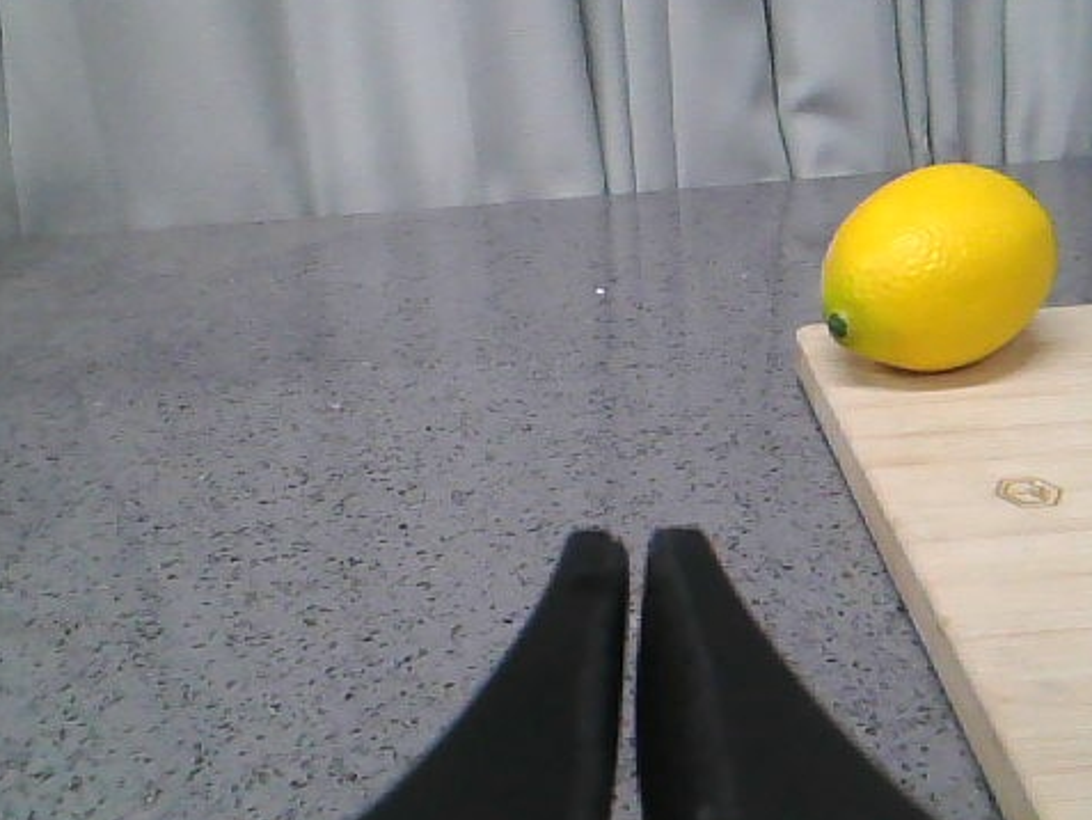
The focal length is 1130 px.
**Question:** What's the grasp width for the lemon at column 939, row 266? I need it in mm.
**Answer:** 77

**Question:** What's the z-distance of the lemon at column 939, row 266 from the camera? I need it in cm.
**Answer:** 35.6

